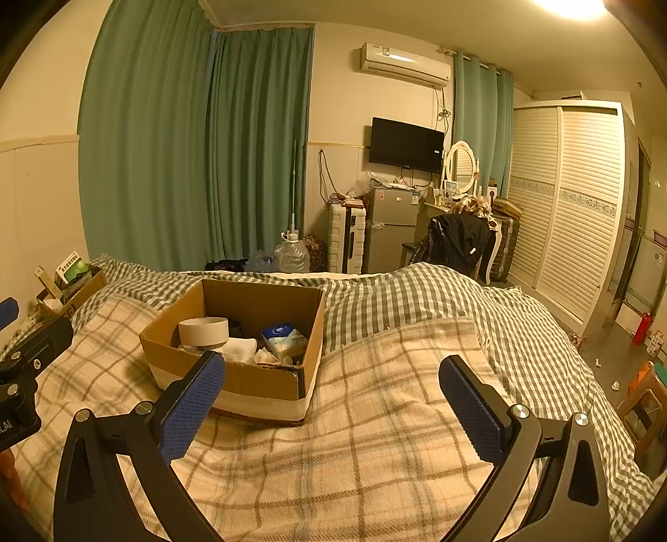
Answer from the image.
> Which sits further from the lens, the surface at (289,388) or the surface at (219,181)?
The surface at (219,181).
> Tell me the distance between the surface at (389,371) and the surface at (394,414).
Roughly 78 mm.
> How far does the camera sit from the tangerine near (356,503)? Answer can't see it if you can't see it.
can't see it
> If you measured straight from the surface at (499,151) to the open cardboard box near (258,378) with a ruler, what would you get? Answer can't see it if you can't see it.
Roughly 3075 mm.
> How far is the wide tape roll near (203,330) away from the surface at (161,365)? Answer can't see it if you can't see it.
Roughly 80 mm.
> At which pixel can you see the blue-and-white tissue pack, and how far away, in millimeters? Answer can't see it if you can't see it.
(285,337), 379 mm
